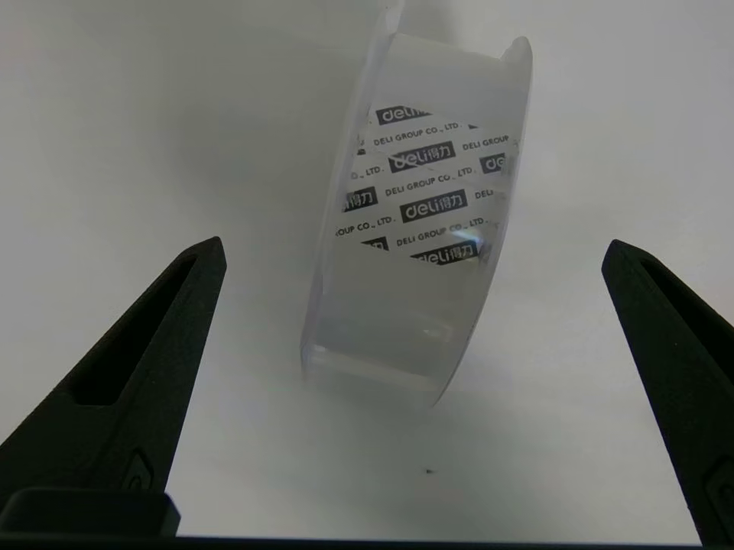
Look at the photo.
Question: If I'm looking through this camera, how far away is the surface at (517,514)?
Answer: 8.8 inches

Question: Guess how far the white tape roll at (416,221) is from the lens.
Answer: 3.9 inches

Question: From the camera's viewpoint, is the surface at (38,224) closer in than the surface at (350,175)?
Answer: no

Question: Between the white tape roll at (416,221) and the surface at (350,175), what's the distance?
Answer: 0.6 inches

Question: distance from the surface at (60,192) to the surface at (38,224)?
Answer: 0.7 inches

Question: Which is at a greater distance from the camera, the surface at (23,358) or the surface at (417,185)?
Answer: the surface at (23,358)

